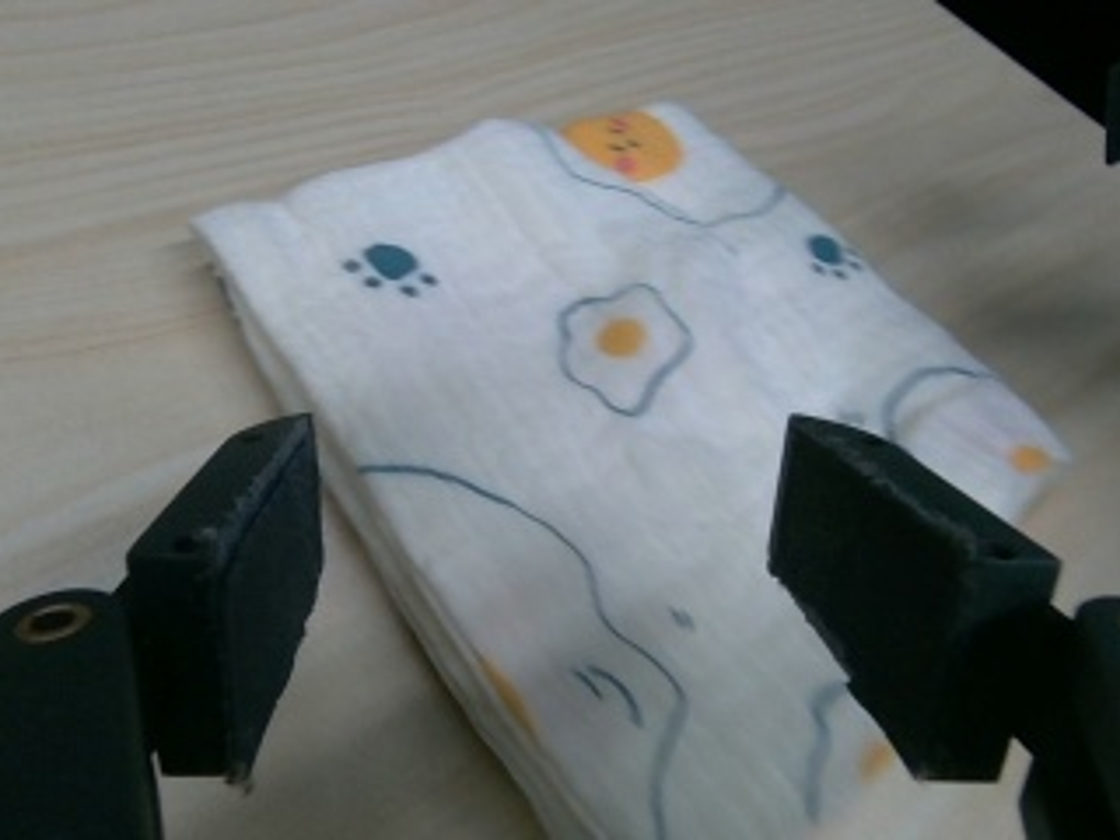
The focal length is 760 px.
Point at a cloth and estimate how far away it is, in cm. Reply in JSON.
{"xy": [551, 309], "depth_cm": 16.0}
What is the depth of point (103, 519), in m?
0.130
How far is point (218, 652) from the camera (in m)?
0.067
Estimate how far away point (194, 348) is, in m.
0.153
